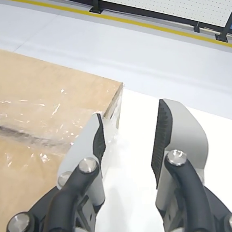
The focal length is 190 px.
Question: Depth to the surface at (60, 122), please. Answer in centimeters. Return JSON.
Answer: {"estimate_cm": 22}

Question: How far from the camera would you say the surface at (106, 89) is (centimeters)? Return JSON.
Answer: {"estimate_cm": 26}

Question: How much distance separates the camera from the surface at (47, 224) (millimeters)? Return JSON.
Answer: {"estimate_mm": 67}

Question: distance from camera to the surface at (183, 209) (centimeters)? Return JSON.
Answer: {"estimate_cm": 7}

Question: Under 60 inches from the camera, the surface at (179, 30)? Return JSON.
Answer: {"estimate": false}

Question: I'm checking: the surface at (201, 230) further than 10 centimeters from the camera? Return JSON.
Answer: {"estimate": false}

